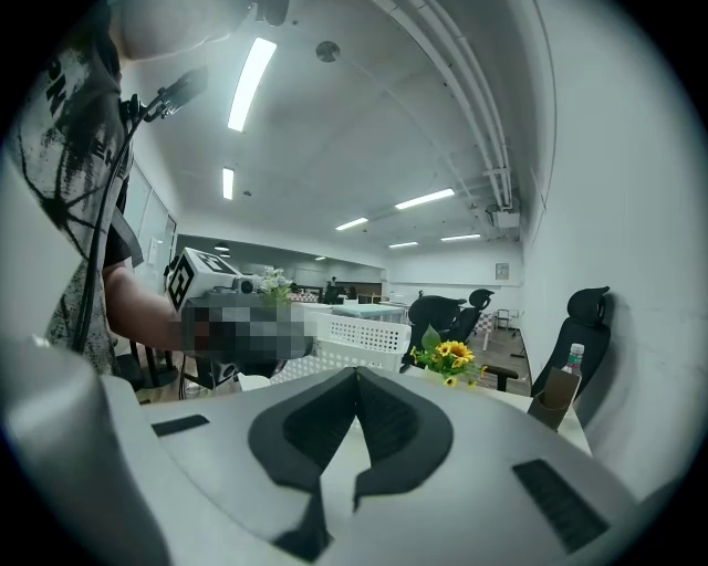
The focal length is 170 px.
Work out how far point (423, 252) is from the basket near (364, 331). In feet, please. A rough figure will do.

22

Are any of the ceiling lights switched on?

Yes, they are lit.

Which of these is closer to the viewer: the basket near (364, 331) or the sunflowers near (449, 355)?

sunflowers

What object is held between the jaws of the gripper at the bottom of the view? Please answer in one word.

Nothing

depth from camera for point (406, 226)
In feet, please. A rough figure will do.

19

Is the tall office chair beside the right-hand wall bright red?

No, the chair beside the right-hand wall is black.

